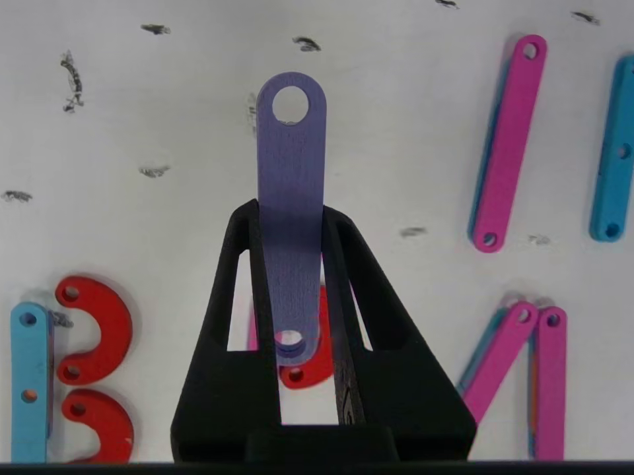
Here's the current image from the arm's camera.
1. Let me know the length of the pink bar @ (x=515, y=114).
13.1 centimeters
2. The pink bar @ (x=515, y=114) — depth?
25.3 centimeters
